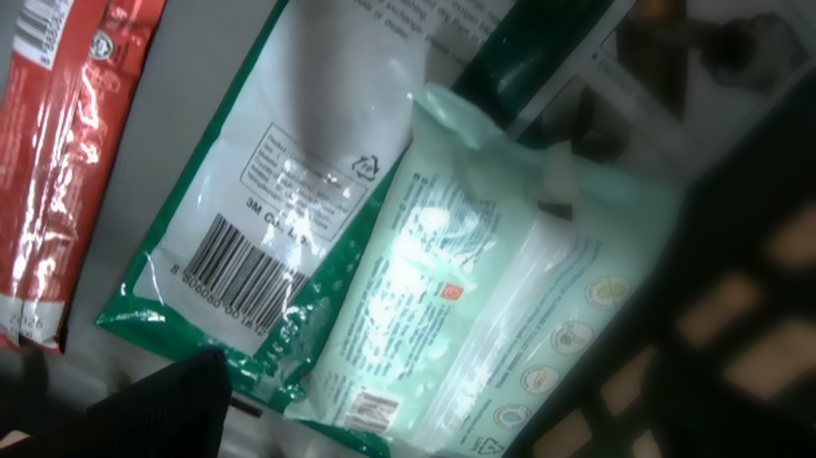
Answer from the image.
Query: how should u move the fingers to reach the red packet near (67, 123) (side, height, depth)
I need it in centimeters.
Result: left: 10.7, up: 4.1, forward: 5.5
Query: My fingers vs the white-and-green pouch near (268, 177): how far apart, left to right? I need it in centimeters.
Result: left: 4.9
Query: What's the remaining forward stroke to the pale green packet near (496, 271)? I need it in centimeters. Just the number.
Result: 2.9
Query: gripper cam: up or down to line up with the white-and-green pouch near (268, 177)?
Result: up
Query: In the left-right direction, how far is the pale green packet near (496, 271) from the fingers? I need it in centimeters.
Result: right: 1.8
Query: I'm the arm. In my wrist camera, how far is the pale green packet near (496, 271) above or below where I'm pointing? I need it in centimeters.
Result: up: 0.7
